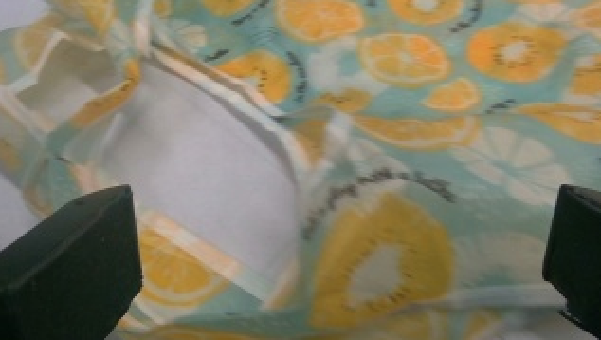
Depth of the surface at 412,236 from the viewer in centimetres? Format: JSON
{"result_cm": 11.8}

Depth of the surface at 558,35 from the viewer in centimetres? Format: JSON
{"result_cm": 21.4}

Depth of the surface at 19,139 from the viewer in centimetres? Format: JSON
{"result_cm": 18.3}

